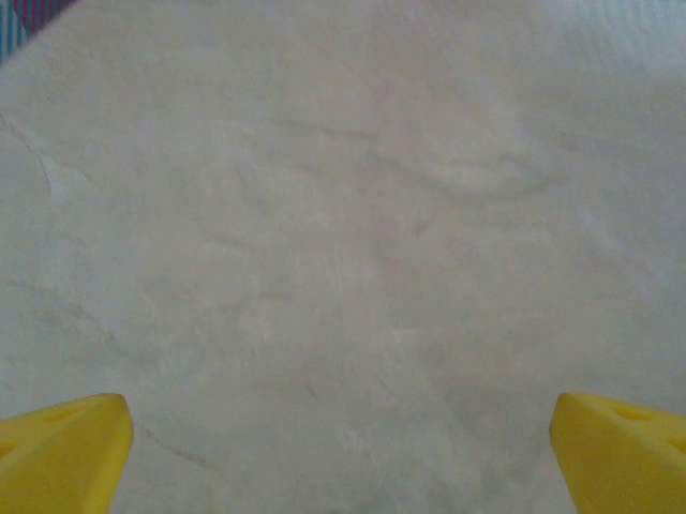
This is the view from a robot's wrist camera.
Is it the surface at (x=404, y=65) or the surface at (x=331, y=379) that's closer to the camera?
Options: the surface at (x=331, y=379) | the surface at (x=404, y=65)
the surface at (x=331, y=379)
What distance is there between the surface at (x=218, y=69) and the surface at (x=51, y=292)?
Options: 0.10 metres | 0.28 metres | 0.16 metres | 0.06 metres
0.16 metres
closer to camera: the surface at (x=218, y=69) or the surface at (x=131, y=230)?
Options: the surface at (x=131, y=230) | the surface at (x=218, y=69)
the surface at (x=131, y=230)
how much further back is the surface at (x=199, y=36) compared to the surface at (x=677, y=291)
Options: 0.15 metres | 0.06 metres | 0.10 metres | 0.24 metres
0.10 metres
